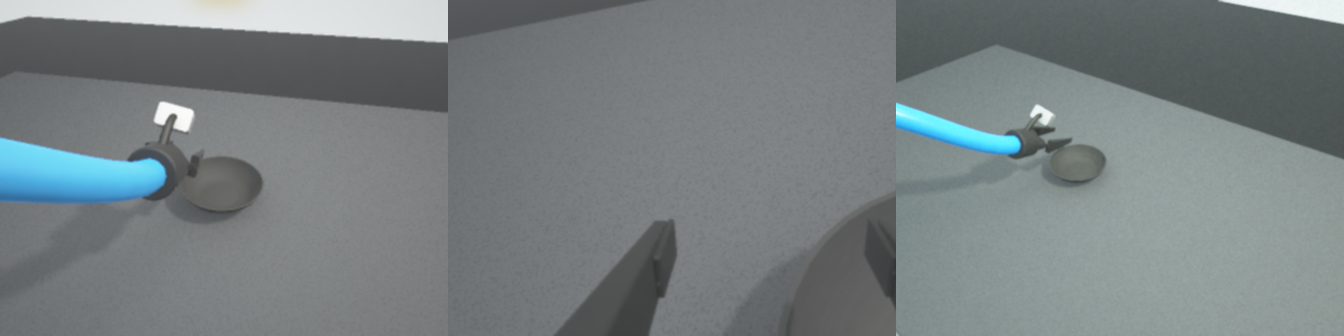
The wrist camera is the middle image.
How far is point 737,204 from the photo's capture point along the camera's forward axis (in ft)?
0.819

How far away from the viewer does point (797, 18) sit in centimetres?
41.6

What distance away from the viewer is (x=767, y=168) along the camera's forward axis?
0.264 meters

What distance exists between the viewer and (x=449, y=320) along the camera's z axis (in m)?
0.260

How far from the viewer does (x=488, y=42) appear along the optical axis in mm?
640

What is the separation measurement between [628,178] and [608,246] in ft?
0.200

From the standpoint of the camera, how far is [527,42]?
23.55 inches

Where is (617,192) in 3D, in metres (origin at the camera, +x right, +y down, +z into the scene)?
(-0.038, 0.018, 0.296)

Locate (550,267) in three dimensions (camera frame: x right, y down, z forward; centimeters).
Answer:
(-7.5, 6.4, 26.4)

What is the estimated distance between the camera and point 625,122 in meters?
0.364

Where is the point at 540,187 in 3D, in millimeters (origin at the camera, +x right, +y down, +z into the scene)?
(-101, 16, 330)

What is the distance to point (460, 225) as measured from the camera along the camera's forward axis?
12.84 inches

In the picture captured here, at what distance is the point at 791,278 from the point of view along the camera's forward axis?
0.199m
